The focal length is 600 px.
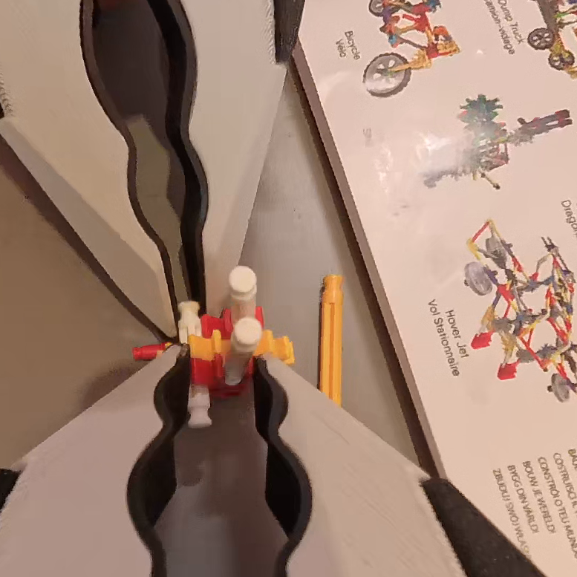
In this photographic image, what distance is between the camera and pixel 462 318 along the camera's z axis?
0.17 m

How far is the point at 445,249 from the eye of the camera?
0.576ft

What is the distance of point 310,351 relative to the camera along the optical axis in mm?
177

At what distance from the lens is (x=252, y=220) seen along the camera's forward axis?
0.636 ft

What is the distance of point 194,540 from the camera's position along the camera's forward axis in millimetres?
152

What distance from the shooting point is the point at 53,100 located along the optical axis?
5.07 inches

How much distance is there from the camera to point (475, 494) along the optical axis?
5.83 inches

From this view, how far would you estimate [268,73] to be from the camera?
14.4 centimetres

